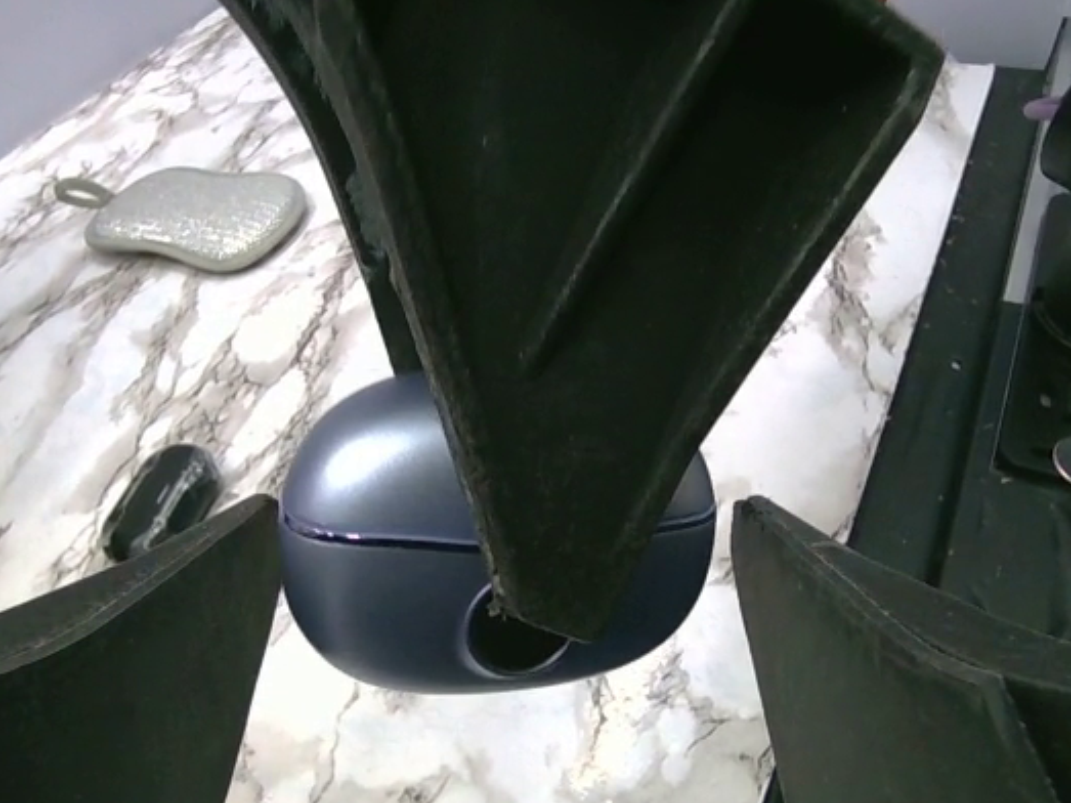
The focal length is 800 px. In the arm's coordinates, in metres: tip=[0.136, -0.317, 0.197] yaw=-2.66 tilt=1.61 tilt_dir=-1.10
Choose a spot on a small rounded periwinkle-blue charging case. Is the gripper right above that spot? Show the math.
Small rounded periwinkle-blue charging case: pixel (371, 531)
Where the gripper would land: (505, 518)
Offset right in the image ≈ -0.010 m
Offset up in the image ≈ -0.028 m
Image right, in the arm's axes = (cos(yaw), sin(yaw)) = (cos(-2.66), sin(-2.66)) = (-0.886, -0.463)
Image up, in the arm's axes = (-sin(yaw), cos(yaw)) = (0.463, -0.886)
Move = offset right * image right + offset up * image up = -0.010 * (-0.886, -0.463) + (-0.028) * (0.463, -0.886) = (-0.004, 0.029) m
New position = tip + move = (0.136, -0.317) + (-0.004, 0.029) = (0.132, -0.288) m
Length of the move = sqrt((-0.004)^2 + 0.029^2) = 0.029 m
Lined up (within 0.02 m)? 0.029 >= 0.02, so no
